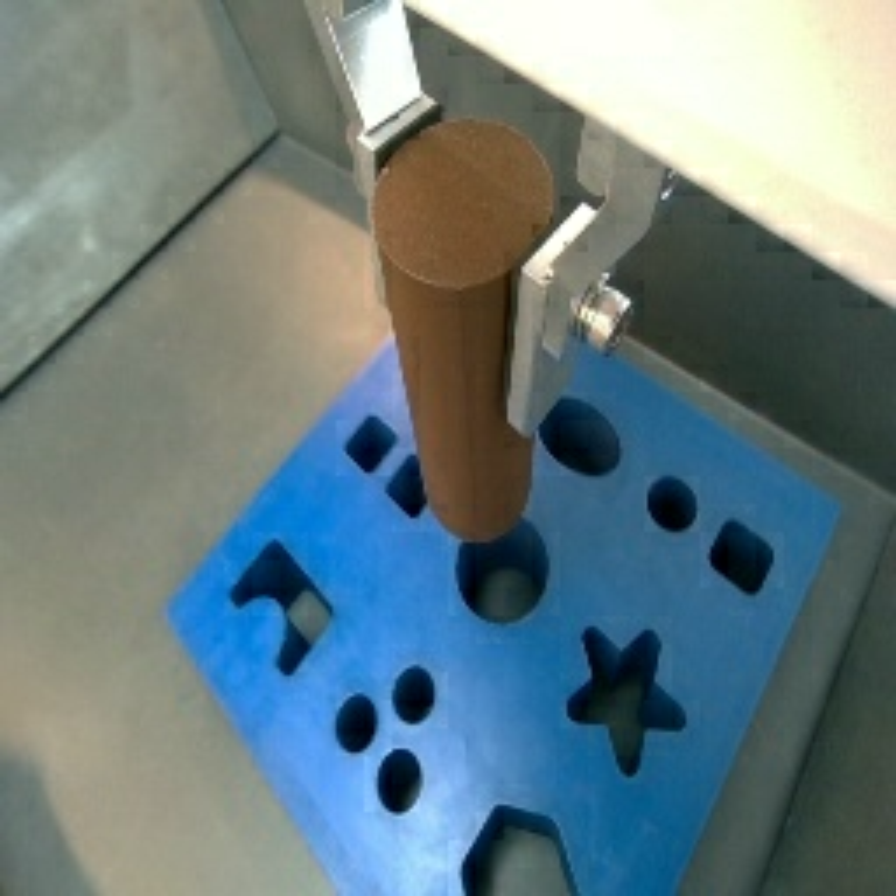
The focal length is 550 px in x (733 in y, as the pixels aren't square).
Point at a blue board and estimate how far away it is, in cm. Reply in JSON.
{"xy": [411, 694], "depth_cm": 25.3}
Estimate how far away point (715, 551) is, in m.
0.261
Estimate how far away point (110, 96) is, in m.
0.474
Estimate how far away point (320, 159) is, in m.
0.509
